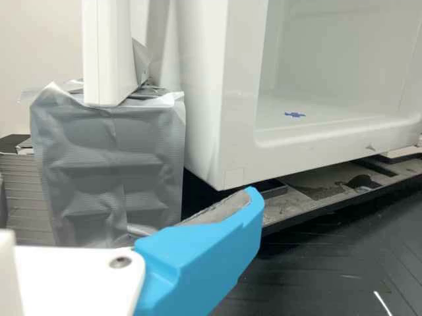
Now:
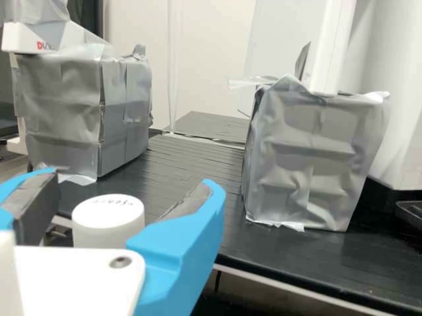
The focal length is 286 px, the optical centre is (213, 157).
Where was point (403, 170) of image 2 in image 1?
[221, 170]
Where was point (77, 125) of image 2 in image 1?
out of view
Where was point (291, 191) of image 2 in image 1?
[104, 216]
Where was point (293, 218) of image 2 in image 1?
[119, 243]
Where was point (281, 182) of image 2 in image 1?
[90, 208]
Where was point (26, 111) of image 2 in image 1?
out of view
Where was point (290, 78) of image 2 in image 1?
[53, 90]
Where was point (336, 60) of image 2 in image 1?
[105, 63]
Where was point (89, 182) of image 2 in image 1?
out of view
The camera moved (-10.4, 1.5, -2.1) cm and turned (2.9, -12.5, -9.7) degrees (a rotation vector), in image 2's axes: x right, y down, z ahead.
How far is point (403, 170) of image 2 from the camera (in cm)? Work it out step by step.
Match in image 1: (221, 170)
Lens distortion: small
With the camera's turn undone = (221, 170) rotated by (-2.9, 12.5, 9.7) degrees = (281, 192)
Disparity in x = 281 - 403 = -122 px
Pixels from centre = 281 - 213 = 68 px
Depth = (focal length * move right - pixels from centre * move ahead) / disparity = (286 * (-10.4) - 68 * (-2.1)) / (-122) = (-2974.4 - (-142.8)) / (-122) = -2831.6 / (-122) = 23.2 cm
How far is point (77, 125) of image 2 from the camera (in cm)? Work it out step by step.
Match in image 1: out of view, so can't triangulate
Estimated depth: about 27.7 cm
